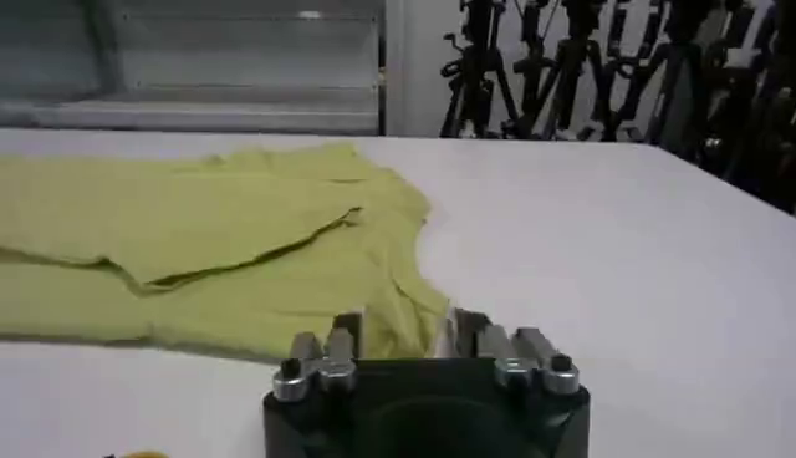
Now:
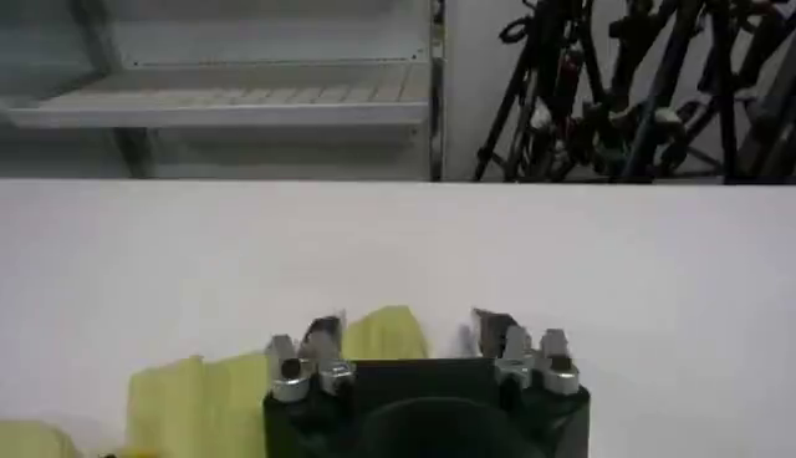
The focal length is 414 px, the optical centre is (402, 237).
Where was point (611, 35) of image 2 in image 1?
[515, 71]
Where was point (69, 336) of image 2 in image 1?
[141, 178]
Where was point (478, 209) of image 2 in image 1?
[384, 145]
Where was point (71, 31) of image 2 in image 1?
[87, 53]
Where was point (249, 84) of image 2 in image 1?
[236, 100]
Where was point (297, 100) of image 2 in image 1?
[275, 110]
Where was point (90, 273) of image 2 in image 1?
[145, 161]
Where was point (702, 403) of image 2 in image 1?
[465, 196]
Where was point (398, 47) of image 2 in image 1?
[360, 79]
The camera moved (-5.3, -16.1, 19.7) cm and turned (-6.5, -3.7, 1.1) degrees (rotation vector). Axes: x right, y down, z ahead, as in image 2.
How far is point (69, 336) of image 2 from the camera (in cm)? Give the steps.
In image 1: (141, 178)
Lens distortion: small
With the camera's turn undone = (141, 178) rotated by (6.5, 3.7, -1.1) degrees = (170, 137)
Disparity in y = 137 - 336 = -199 px
Pixels from centre = 137 - 237 = -100 px
Depth = (focal length · move down - pixels from centre · move ahead) / disparity = (414 · (-16.1) - (-100) · 19.7) / (-199) = (-6665.4 - (-1970)) / (-199) = -4695.4 / (-199) = 23.6 cm
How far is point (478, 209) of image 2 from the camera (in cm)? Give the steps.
In image 1: (384, 145)
Lens distortion: small
With the camera's turn undone = (384, 145) rotated by (6.5, 3.7, -1.1) degrees = (408, 94)
Disparity in y = 94 - 209 = -115 px
Pixels from centre = 94 - 237 = -143 px
Depth = (focal length · move down - pixels from centre · move ahead) / disparity = (414 · (-16.1) - (-143) · 19.7) / (-115) = (-6665.4 - (-2817.1)) / (-115) = -3848.3 / (-115) = 33.5 cm
